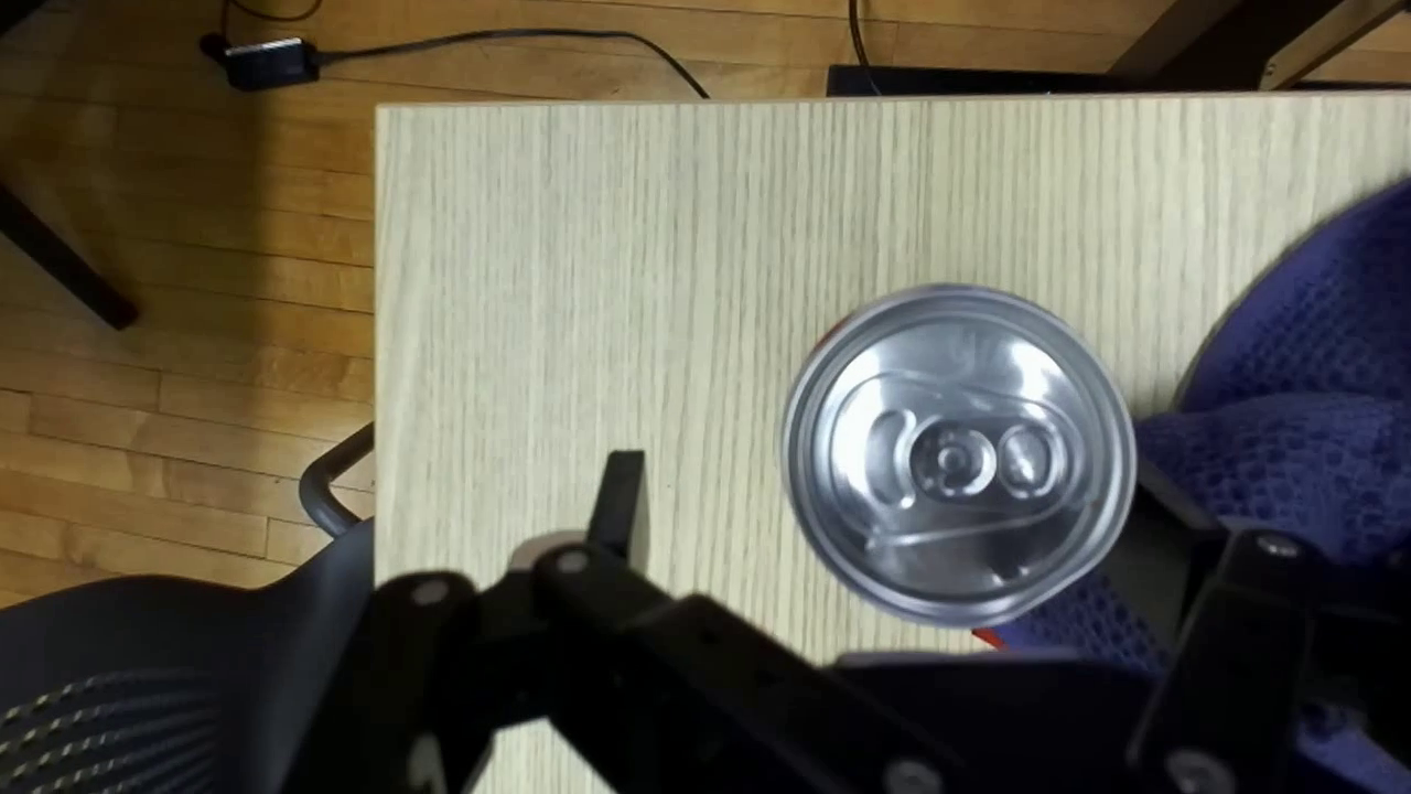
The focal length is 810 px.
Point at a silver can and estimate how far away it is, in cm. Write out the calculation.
Pixel: (957, 459)
Edge pixels: (856, 312), (1053, 593)
Size in pixels = sqrt((1053 - 856)**2 + (593 - 312)**2) = 343 px
Actual size ~ 5.8 cm
Depth = focal length * actual size / size in pixels = 810 * 5.8 / 343 = 13.7 cm
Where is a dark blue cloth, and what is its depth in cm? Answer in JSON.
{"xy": [1281, 444], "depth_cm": 18.1}
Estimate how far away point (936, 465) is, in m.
0.145
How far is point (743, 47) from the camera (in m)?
0.899
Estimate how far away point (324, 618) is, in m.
0.553
